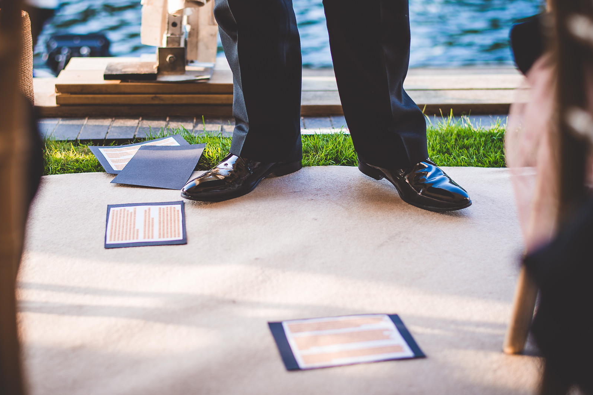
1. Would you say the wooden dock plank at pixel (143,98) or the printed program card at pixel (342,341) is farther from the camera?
The wooden dock plank is further.
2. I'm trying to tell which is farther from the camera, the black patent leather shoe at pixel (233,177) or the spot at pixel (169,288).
I think the black patent leather shoe at pixel (233,177).
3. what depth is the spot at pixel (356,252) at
The depth is 1.29 m.
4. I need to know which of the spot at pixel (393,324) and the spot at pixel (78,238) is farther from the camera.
The spot at pixel (78,238) is the farther one.
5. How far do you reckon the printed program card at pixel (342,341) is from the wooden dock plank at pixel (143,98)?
approx 1.01 m
